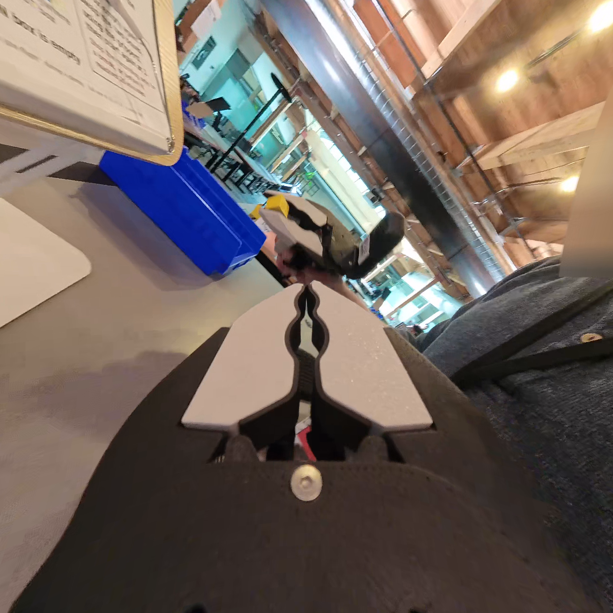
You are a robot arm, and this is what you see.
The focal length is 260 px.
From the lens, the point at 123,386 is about 25cm away.
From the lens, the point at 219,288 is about 51cm away.
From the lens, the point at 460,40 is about 224cm away.
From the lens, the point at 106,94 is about 18cm away.
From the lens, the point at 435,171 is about 341cm away.
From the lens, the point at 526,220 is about 370cm away.
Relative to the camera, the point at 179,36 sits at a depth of 315cm.
